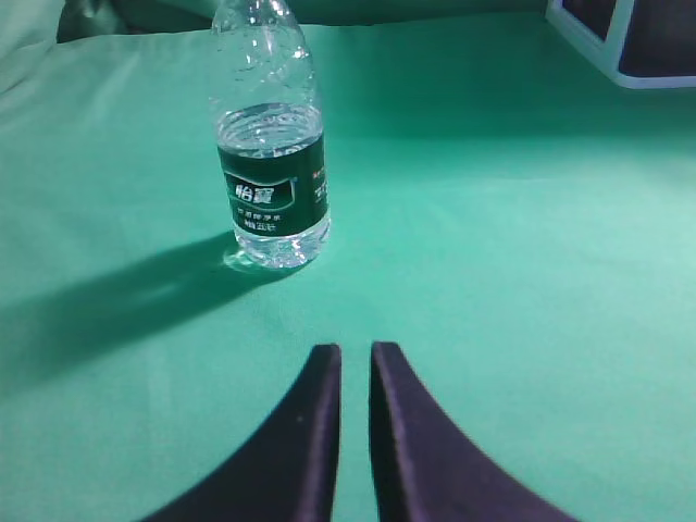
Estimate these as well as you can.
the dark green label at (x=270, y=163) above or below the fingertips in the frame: above
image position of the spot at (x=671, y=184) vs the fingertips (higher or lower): higher
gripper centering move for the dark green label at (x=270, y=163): 1.7 in left, 0.5 in up
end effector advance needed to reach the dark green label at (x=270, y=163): 6.8 in
